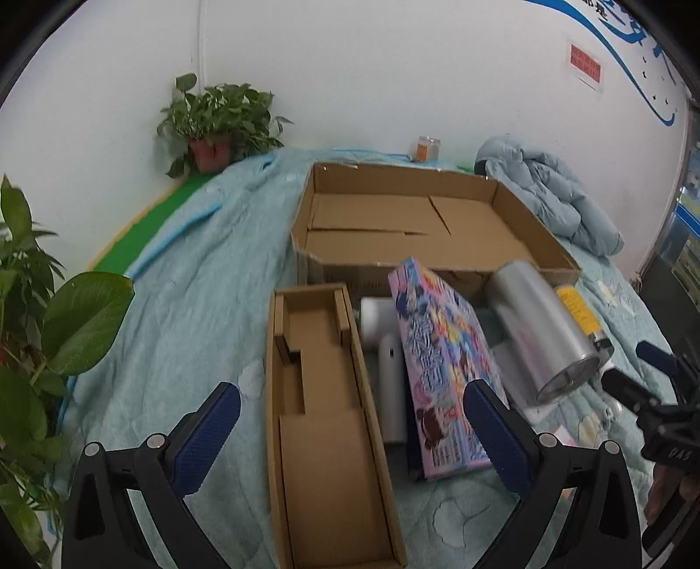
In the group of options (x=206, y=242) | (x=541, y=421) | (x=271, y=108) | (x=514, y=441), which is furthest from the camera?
(x=271, y=108)

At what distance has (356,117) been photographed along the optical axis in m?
0.821

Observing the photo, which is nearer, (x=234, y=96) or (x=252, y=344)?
(x=252, y=344)

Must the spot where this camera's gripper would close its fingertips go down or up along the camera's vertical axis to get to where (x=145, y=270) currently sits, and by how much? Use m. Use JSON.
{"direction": "up", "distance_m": 0.094}

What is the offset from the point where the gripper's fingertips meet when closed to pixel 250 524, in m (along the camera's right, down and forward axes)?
(-0.088, 0.161, 0.036)

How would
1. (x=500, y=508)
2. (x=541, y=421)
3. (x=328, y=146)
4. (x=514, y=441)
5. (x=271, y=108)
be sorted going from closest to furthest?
(x=514, y=441), (x=500, y=508), (x=541, y=421), (x=271, y=108), (x=328, y=146)

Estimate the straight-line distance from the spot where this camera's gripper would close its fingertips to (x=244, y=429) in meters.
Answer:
0.175

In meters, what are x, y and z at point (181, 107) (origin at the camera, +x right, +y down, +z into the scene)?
(-0.510, -0.593, 0.532)

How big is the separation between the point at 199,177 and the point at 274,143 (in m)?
0.288

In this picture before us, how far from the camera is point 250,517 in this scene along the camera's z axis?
17.2 centimetres

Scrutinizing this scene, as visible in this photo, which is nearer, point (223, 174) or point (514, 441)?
point (514, 441)

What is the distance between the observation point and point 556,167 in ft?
1.856

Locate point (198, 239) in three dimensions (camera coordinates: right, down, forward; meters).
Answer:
(-0.290, -0.122, 0.449)

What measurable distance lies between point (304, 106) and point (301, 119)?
2.08 inches

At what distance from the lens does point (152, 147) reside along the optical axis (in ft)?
1.782

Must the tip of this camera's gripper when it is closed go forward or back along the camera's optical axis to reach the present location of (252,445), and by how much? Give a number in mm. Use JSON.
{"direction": "forward", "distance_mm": 93}

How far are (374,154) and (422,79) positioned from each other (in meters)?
0.376

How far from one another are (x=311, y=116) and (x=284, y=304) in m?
0.856

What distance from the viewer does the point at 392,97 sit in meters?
0.772

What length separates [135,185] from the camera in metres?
0.534

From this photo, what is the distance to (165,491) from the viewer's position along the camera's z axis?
43 millimetres

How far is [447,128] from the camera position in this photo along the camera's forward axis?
2.841 ft

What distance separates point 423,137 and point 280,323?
991 mm

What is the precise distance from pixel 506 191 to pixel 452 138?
547 mm

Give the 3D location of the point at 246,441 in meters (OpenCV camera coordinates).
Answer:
(-0.101, 0.136, 0.227)

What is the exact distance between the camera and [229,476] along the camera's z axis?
19.7cm

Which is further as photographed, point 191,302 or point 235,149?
point 235,149
